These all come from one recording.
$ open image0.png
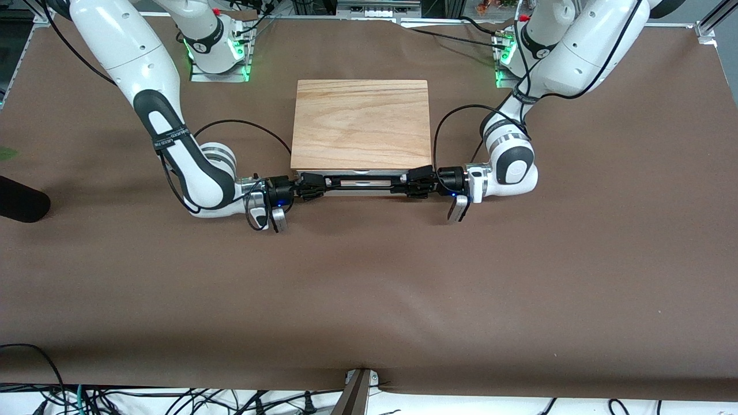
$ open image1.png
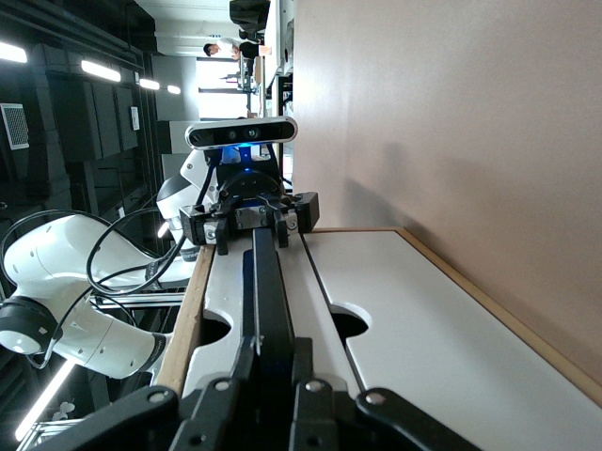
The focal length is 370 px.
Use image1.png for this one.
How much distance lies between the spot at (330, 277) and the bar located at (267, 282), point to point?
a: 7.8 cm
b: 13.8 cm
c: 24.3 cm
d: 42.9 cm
a
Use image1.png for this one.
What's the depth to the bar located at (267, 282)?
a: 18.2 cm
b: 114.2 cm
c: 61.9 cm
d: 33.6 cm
a
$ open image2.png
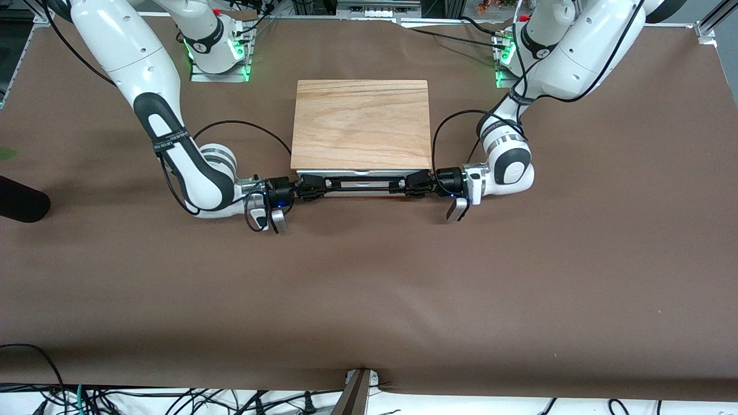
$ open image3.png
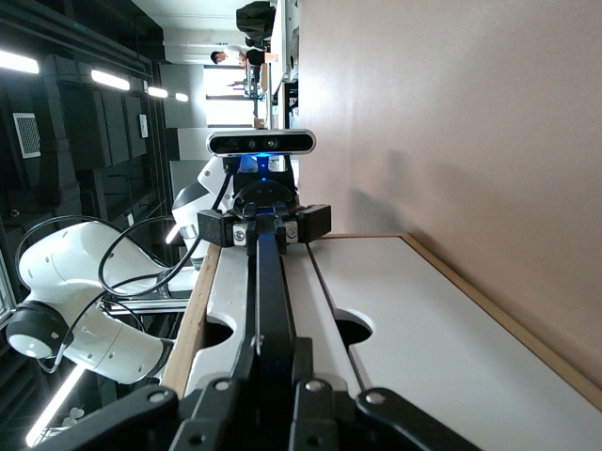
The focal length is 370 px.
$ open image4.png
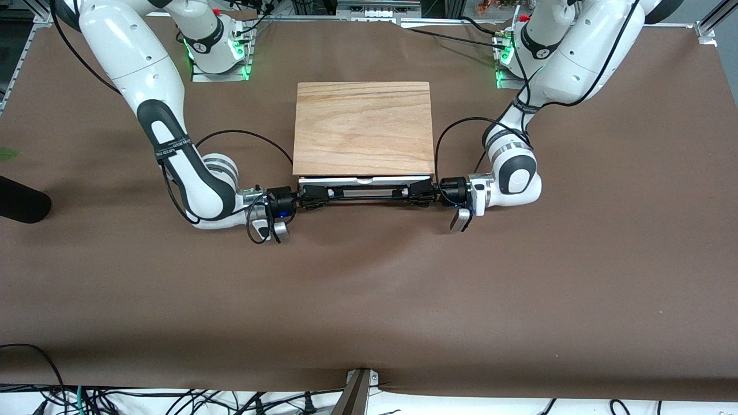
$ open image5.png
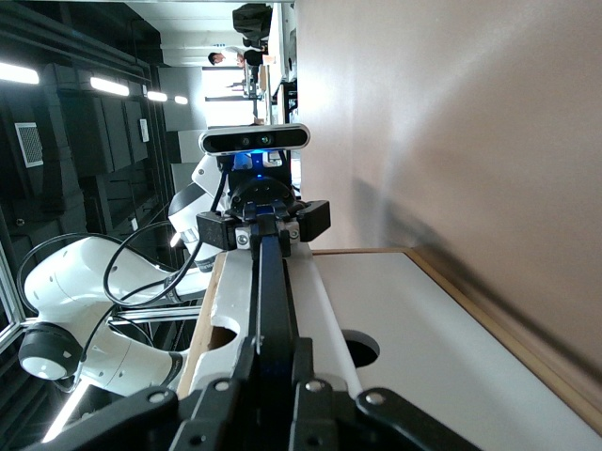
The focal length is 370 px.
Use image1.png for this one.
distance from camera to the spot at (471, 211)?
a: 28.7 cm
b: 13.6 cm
a
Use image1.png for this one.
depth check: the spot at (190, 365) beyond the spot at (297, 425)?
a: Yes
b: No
a
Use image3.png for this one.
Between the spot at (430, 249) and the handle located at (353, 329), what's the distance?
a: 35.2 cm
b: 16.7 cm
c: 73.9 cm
b
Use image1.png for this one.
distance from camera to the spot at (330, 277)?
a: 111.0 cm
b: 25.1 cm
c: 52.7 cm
b
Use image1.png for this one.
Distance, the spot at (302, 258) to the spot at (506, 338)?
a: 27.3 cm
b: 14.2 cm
b
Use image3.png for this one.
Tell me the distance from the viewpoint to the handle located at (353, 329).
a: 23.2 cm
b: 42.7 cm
a
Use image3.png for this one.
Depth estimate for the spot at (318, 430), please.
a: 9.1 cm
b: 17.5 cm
a
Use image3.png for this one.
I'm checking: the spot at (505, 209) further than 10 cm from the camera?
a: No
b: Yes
b
